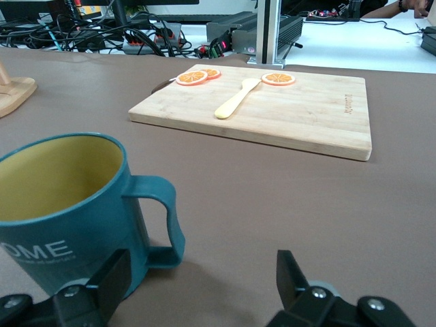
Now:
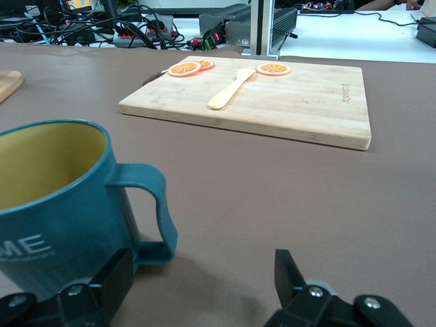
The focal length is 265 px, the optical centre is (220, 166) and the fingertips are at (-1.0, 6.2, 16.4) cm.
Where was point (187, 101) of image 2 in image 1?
[194, 110]
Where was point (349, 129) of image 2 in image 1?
[350, 140]
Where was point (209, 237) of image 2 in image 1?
[214, 243]
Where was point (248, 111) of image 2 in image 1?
[253, 121]
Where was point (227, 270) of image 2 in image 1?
[231, 275]
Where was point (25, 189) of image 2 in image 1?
[46, 196]
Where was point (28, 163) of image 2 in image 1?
[49, 173]
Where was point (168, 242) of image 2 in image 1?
[177, 247]
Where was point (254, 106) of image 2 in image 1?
[259, 116]
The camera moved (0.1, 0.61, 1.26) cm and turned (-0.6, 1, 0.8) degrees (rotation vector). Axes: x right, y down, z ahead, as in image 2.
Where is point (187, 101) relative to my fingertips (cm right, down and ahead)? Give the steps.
Match in image 1: (194, 110)
Lens distortion: small
Corrected for the turn = (194, 110) rotated by (0.6, -1, -0.8) degrees = (188, 107)
Parallax in y = 107 − 101 = 6 px, too small to triangulate
Depth by eye ≈ 37.2 cm
Right of the camera = (x − centre x) × depth / focal length = (187 − 220) × 37.2 / 265 = -4.6 cm
Down from the camera = (y − centre y) × depth / focal length = (101 − 166) × 37.2 / 265 = -9.1 cm
From the fingertips = (right, down, depth) − fingertips = (-4.6, -9.1, 37.2) − (-1.0, 6.2, 16.4) = (-3.6, -15.3, 20.8) cm
If I closed now, would that point be between the fingertips? no
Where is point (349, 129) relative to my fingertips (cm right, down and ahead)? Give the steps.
Match in image 1: (350, 140)
Lens distortion: small
Corrected for the turn = (350, 140) rotated by (0.6, -1, -0.8) degrees = (344, 136)
Parallax in y = 136 − 129 = 7 px, too small to triangulate
Depth by eye ≈ 29.7 cm
Right of the camera ≈ 14.6 cm
Down from the camera ≈ -4.2 cm
From the fingertips = (right, down, depth) − fingertips = (14.6, -4.2, 29.7) − (-1.0, 6.2, 16.4) = (15.6, -10.4, 13.3) cm
If I closed now, would that point be between the fingertips? no
